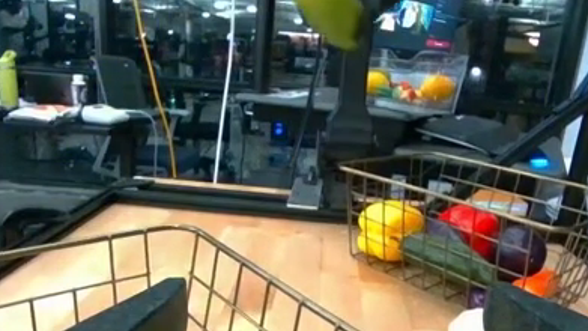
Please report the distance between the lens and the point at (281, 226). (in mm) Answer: Roughly 761 mm.
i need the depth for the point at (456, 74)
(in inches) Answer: It's 46.0 in away.
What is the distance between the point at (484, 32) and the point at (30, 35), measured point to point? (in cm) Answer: My estimate is 310.1 cm.
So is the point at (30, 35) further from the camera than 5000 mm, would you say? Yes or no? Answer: no
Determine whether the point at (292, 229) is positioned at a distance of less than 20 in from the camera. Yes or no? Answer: no
